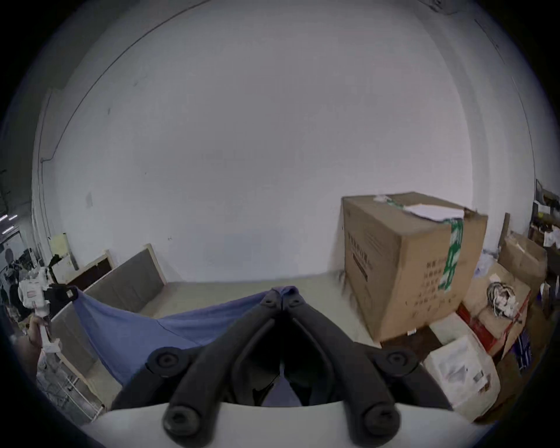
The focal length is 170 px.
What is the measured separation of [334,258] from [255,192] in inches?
26.03

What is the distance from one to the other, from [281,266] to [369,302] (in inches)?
24.38

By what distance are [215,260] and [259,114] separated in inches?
39.24

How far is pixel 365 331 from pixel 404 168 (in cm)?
95.9

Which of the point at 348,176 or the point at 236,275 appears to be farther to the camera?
the point at 236,275

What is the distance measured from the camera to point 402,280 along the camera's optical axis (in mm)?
408

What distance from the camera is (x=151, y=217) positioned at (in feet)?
3.481

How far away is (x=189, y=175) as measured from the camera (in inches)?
37.37

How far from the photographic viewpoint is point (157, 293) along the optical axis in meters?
1.057

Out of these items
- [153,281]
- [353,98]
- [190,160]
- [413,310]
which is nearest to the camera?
[413,310]

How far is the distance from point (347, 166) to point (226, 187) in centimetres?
72.8

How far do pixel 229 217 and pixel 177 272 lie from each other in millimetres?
725

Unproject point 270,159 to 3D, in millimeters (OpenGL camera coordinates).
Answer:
(-52, 370, -895)

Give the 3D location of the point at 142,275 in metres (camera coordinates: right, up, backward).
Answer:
(-1.073, -0.399, -0.966)

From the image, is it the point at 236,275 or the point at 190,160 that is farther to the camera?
the point at 236,275

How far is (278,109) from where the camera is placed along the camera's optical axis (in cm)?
79.9

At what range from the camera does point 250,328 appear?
0.218ft

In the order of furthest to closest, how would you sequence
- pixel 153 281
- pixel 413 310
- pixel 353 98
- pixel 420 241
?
pixel 153 281 > pixel 353 98 > pixel 413 310 > pixel 420 241

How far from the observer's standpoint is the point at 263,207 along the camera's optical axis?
984mm

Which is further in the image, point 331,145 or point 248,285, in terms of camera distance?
point 248,285

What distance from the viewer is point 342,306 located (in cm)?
76.7

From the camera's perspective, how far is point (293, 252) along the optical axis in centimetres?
105.8

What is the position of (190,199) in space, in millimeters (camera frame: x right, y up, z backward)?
(-597, 168, -996)
